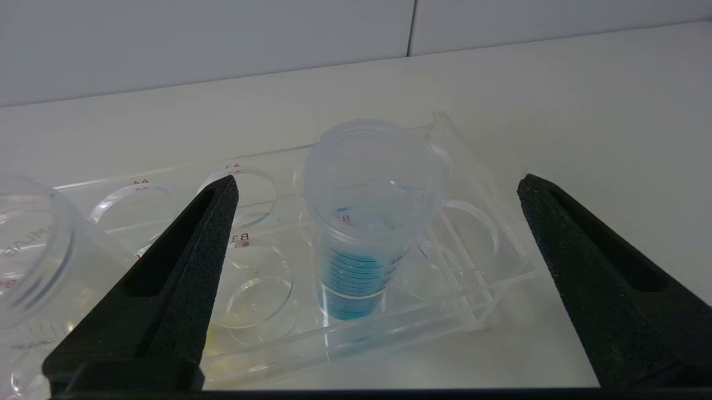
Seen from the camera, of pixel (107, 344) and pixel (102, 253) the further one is pixel (102, 253).
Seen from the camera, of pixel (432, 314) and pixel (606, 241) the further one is pixel (432, 314).
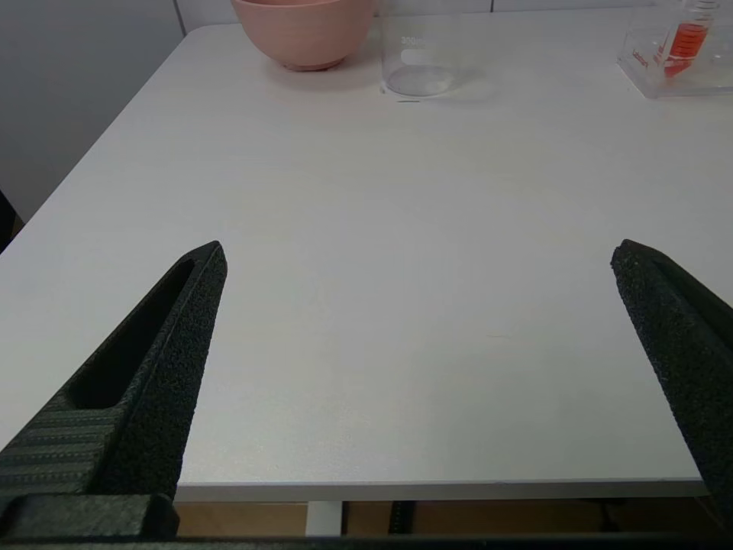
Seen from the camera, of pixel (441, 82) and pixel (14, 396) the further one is pixel (441, 82).
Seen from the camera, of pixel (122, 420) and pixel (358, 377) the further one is pixel (358, 377).
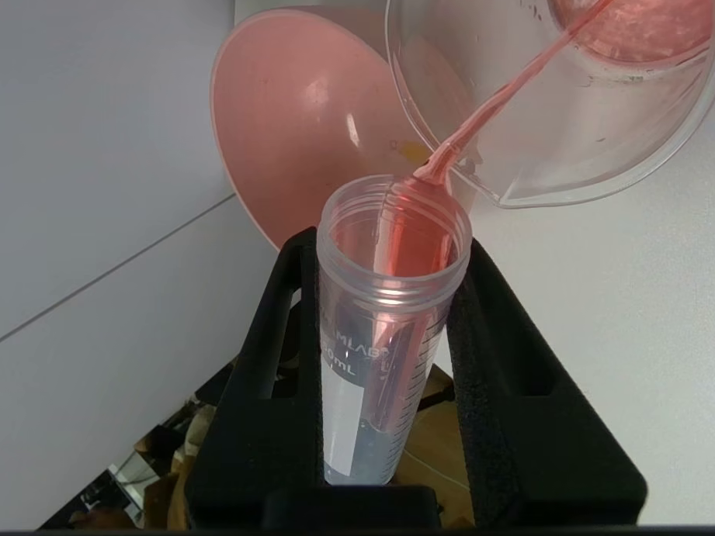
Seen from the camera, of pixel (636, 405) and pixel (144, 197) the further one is pixel (144, 197).
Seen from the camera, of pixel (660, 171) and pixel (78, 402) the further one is pixel (78, 402).
